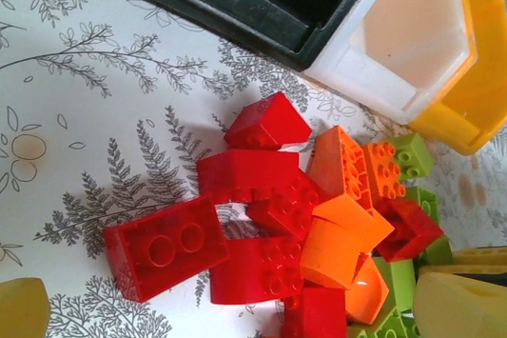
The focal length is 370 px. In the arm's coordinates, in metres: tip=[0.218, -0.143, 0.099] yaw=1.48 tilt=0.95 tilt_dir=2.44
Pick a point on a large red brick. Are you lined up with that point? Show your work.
Large red brick: at (165, 247)
Going straight down, the gripper lands at: (121, 283)
Error right in the picture ≈ 0.017 m
Error up in the picture ≈ 0.015 m
Picture right, in the arm's axes = (cos(yaw), sin(yaw)) = (cos(1.48), sin(1.48)) = (0.091, 0.996)
Picture up, in the arm's axes = (-sin(yaw), cos(yaw)) = (-0.996, 0.091)
Move = error right * picture right + error up * picture up = 0.017 * (0.091, 0.996) + 0.015 * (-0.996, 0.091) = (-0.013, 0.018) m
New position = tip + move = (0.218, -0.143) + (-0.013, 0.018) = (0.205, -0.125) m
Distance to move = sqrt((-0.013)^2 + 0.018^2) = 0.022 m
Lined up (within 0.02 m)? 0.022 >= 0.02, so no
